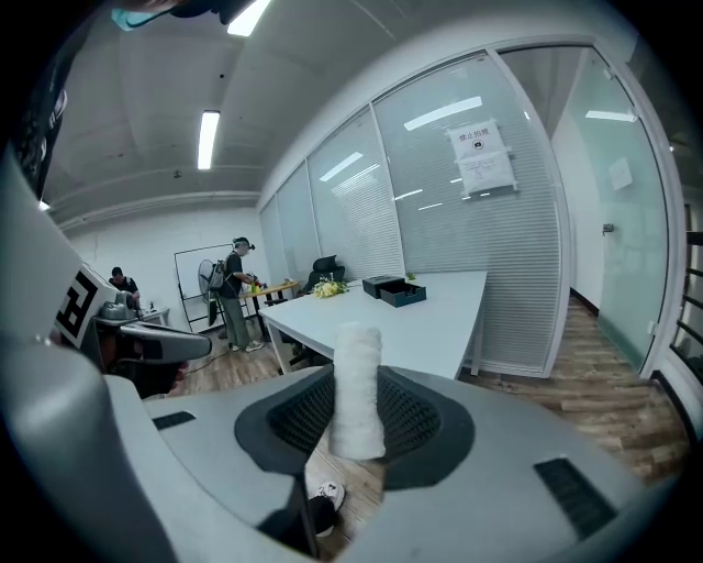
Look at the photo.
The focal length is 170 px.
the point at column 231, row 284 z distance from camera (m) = 1.79
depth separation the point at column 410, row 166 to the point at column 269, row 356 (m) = 0.75
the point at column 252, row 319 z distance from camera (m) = 3.39
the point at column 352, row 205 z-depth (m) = 1.57
